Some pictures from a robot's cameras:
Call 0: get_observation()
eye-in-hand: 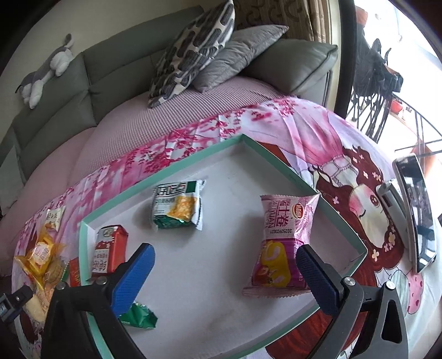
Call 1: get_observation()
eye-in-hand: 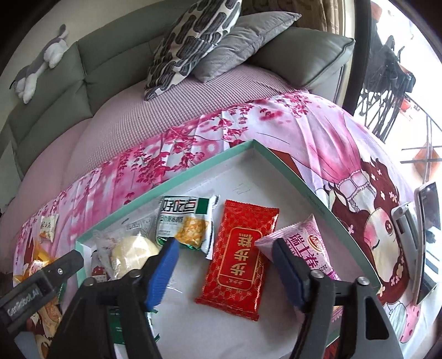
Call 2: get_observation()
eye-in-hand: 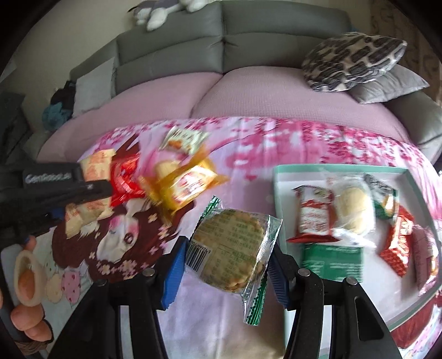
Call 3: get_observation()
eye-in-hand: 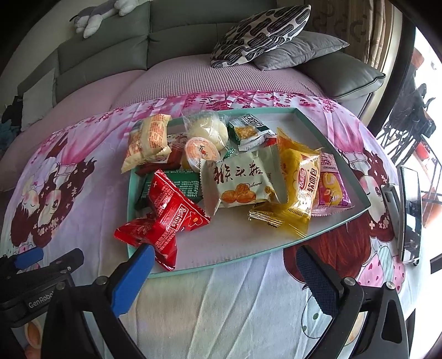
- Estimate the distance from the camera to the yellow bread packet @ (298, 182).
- About 144 mm.
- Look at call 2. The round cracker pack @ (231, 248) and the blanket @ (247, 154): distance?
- About 199 mm.
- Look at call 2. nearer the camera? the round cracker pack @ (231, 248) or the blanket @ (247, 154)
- The round cracker pack.
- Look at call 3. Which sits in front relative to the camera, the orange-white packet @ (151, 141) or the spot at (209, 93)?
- The orange-white packet @ (151, 141).
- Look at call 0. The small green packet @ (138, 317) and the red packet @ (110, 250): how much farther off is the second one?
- About 47 mm.
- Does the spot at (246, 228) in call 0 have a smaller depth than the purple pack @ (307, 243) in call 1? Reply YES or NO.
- NO.
